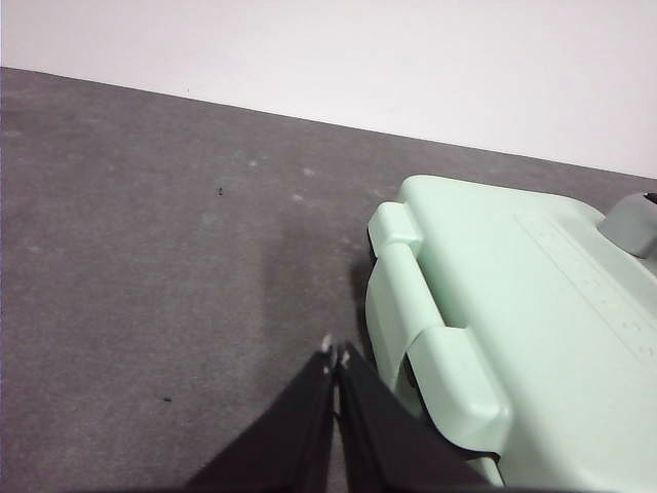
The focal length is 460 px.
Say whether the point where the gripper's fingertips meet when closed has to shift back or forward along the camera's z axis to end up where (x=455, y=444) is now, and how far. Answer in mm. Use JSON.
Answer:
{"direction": "forward", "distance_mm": 60}

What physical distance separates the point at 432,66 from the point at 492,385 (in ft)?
1.947

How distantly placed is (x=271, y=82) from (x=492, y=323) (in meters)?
0.552

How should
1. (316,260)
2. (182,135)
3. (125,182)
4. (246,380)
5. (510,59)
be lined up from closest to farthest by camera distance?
(246,380)
(316,260)
(125,182)
(182,135)
(510,59)

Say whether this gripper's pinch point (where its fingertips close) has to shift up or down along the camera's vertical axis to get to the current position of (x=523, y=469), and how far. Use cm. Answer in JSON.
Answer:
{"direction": "down", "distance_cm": 5.2}

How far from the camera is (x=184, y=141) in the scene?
53.1 centimetres

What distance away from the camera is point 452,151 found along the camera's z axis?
2.326ft

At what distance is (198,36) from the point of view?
0.623 m

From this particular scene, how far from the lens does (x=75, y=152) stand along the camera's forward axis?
450 millimetres

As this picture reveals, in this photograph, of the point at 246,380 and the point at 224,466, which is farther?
the point at 246,380

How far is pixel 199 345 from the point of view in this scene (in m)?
0.280

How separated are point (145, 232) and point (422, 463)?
337 millimetres

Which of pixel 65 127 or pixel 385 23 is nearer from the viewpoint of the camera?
pixel 65 127

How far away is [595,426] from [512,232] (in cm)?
14.6

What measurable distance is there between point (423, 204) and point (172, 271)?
181 mm

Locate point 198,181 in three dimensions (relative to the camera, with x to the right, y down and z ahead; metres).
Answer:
(-0.134, -0.064, 0.455)

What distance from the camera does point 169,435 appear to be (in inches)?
8.98

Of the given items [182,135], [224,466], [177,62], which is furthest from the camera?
[177,62]

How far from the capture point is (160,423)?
0.232 m

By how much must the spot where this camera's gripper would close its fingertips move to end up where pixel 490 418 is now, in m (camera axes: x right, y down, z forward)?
(0.058, 0.036, 0.055)

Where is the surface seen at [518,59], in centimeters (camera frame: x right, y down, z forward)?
(26.9, -27.7, 69.1)

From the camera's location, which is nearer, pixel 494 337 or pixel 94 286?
pixel 494 337

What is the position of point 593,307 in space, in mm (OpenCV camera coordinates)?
(131, 31, 238)

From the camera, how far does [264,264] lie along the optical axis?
14.29 inches

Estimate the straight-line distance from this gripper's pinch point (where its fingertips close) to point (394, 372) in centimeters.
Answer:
11.9

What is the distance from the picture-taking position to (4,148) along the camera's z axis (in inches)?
16.86

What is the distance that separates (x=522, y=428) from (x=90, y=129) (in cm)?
50.4
